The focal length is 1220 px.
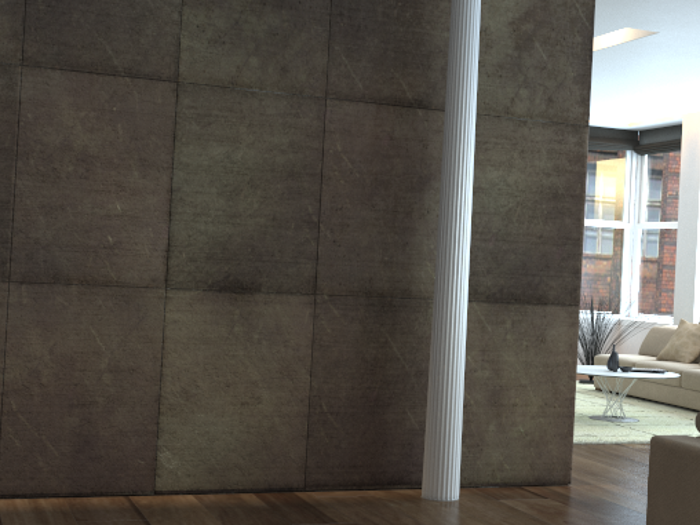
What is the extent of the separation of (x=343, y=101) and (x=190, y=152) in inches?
32.8

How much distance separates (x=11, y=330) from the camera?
19.0ft

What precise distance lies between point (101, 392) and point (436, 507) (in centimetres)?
170

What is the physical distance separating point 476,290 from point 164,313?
1.66m

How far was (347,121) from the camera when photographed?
629cm

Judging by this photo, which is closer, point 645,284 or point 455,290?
point 455,290

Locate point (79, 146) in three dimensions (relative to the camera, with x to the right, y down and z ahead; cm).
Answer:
(-127, -55, 587)

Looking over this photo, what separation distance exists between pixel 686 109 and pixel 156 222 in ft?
27.1

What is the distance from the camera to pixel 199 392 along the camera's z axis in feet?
19.9

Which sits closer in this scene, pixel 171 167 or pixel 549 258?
pixel 171 167

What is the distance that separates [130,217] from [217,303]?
60 cm

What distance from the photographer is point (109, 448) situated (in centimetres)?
594

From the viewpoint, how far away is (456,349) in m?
6.17

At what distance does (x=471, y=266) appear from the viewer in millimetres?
6526

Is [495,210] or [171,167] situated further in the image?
[495,210]

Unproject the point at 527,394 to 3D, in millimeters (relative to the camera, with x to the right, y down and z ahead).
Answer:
(969, 724, 6645)

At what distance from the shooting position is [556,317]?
669cm

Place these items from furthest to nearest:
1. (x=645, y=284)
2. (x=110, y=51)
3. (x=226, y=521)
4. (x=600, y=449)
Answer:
(x=645, y=284) → (x=600, y=449) → (x=110, y=51) → (x=226, y=521)

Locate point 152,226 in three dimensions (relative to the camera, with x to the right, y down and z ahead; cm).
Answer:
(-95, -17, 598)

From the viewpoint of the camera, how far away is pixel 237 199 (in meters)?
6.11

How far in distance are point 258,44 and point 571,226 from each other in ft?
6.52

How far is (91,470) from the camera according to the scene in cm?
591

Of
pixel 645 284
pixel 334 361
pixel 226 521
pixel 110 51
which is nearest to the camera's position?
pixel 226 521
